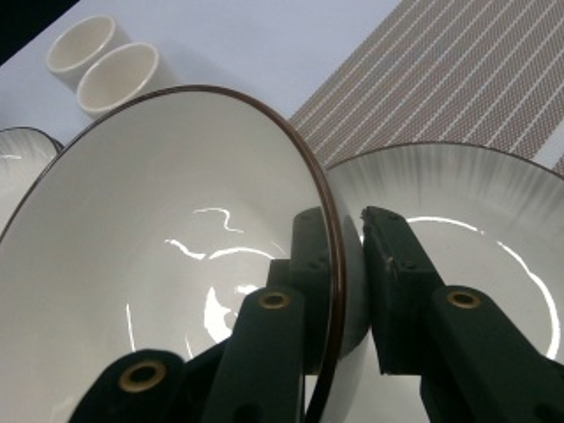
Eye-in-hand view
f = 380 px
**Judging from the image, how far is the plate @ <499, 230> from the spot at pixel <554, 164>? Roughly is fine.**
About 5 centimetres.

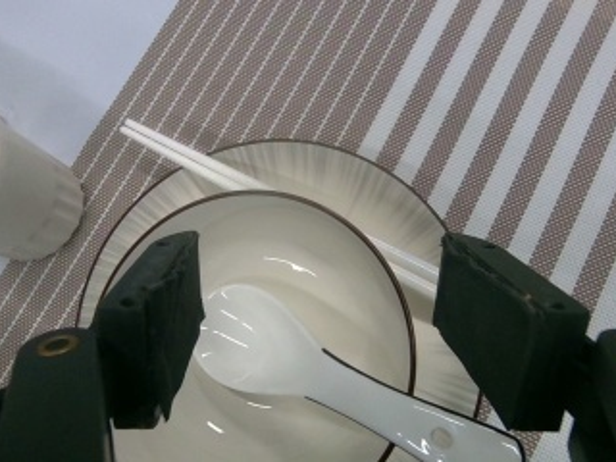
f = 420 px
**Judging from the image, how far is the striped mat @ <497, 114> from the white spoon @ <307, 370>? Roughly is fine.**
About 17 centimetres.

